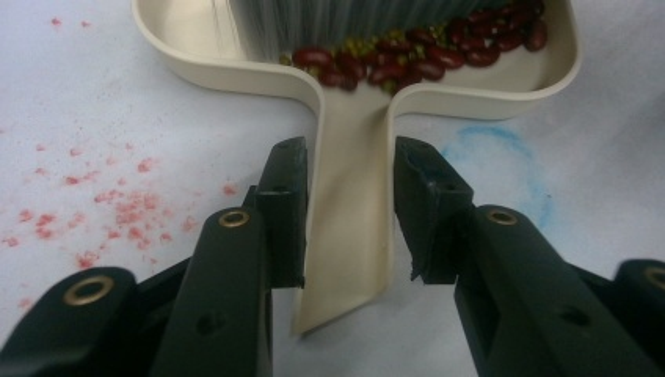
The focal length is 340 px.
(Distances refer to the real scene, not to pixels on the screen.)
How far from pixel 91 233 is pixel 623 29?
0.25 meters

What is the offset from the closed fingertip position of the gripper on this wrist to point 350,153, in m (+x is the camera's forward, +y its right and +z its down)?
(0.014, 0.002, -0.008)

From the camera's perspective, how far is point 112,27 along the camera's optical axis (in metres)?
0.15

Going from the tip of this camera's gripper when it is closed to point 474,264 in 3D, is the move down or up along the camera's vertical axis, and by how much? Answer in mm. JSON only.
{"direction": "down", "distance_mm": 21}

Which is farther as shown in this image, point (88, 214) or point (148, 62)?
point (148, 62)

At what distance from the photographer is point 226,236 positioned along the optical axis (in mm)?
69

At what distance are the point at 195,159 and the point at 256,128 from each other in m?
0.03

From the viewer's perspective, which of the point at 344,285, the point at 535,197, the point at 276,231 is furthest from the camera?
the point at 535,197

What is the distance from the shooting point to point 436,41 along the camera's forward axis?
14.1cm

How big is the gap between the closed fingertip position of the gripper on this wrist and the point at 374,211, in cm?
1.6

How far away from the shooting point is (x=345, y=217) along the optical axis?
0.11 meters

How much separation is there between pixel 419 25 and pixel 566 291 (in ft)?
0.40

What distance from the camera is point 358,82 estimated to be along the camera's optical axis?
13.3cm

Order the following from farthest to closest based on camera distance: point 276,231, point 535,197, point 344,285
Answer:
point 535,197 > point 344,285 > point 276,231

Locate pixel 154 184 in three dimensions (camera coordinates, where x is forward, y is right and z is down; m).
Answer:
(0.124, -0.065, -0.002)

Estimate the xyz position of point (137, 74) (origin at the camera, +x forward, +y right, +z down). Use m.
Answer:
(0.141, -0.081, -0.047)

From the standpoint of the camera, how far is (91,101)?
0.14 metres

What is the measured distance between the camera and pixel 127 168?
0.13 meters

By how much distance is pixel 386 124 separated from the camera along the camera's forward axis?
118mm

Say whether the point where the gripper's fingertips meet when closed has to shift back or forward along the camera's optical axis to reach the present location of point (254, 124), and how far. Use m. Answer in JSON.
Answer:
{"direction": "forward", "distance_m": 0.027}

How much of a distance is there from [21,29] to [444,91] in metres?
0.18

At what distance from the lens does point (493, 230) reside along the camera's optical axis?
0.230 feet

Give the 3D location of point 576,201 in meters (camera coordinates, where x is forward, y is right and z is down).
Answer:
(0.131, 0.094, 0.005)

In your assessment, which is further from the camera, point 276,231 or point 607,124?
point 607,124

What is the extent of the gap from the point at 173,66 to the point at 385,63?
0.08m

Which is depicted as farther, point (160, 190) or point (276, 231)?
point (160, 190)
